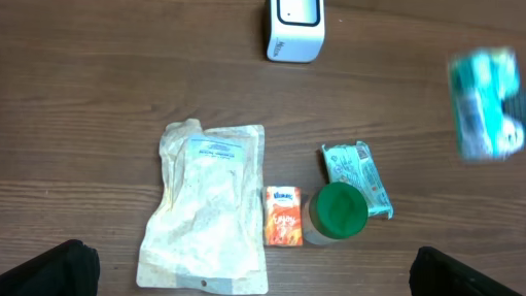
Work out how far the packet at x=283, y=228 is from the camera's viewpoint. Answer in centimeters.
43.1 cm
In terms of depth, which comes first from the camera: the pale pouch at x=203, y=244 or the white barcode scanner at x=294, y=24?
The pale pouch
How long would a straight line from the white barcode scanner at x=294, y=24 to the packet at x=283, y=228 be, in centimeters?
31.0 cm
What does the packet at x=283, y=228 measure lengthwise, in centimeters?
7.5 cm
